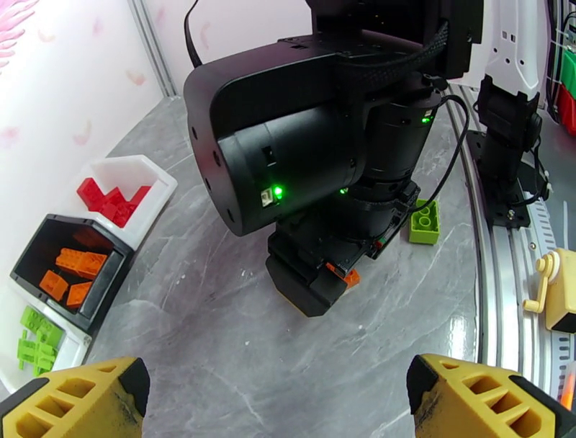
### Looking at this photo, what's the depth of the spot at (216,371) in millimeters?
256 millimeters

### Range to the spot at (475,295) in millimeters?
247 millimeters

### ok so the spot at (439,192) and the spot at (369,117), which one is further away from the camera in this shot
The spot at (439,192)

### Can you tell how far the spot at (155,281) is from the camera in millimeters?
337 millimeters

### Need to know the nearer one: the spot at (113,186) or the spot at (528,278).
The spot at (528,278)

